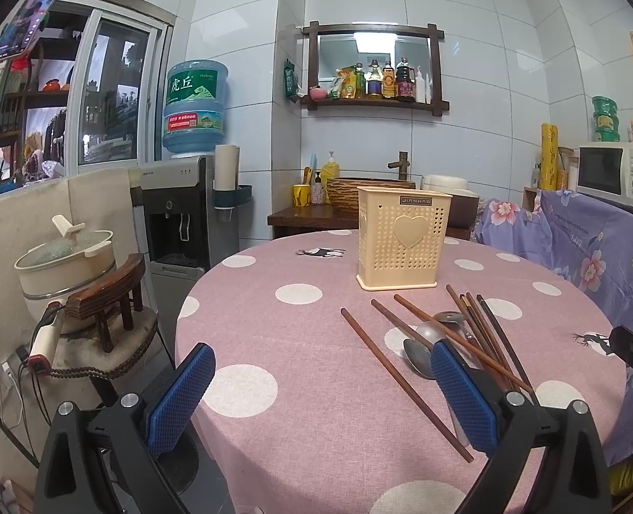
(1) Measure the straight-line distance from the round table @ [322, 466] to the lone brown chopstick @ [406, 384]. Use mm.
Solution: Around 110 millimeters.
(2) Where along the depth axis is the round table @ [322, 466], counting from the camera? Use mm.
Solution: Around 140 millimeters.
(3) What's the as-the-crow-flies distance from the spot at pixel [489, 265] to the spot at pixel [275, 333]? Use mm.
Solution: Around 494 millimeters.
